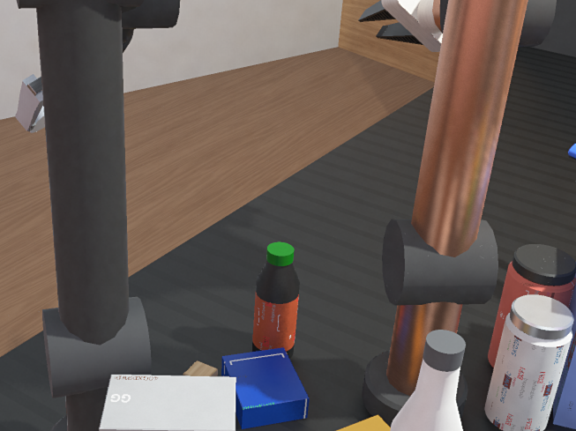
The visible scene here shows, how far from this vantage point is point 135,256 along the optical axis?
2276mm

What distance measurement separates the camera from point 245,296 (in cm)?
106.9

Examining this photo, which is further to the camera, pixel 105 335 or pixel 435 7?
pixel 435 7

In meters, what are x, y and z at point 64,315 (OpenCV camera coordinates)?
(-0.187, 0.083, 0.691)

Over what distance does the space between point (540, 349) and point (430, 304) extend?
0.387ft

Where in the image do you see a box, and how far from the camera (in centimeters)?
[265, 388], 87.0 centimeters

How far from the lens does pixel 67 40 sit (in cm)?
57.0

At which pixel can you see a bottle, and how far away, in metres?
[430, 416], 0.638 metres

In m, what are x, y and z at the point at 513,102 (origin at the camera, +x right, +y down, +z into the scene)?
(0.497, -0.249, 1.805)

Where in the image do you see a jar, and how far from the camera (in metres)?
[528,365], 0.824 metres

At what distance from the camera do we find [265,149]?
2.975 m

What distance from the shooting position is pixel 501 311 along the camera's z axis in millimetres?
937

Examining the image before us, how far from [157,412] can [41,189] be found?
81.46 inches

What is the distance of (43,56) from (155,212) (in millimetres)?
1930

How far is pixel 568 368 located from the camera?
860mm

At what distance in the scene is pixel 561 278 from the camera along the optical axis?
0.882 m

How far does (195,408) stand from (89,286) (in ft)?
0.429

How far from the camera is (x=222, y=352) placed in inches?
37.92
